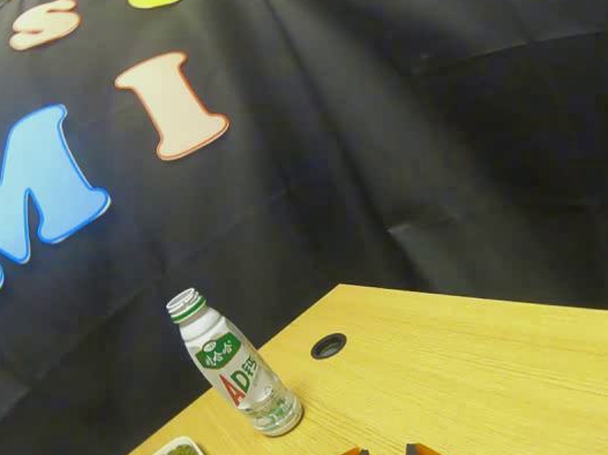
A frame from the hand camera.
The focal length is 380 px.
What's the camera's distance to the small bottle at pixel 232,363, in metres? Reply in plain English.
Along the camera's viewing axis, the small bottle at pixel 232,363 is 0.334 metres out.
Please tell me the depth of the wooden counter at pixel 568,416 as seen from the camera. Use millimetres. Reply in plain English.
The wooden counter at pixel 568,416 has a depth from the camera of 198 millimetres.
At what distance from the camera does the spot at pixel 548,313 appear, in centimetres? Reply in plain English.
The estimated depth of the spot at pixel 548,313 from the camera is 33.5 centimetres.
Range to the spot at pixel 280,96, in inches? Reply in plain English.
From where the picture was taken, the spot at pixel 280,96 is about 33.4 inches away.
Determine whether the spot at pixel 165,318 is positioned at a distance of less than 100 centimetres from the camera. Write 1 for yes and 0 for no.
1
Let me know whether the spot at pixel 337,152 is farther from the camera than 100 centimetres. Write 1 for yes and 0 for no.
0
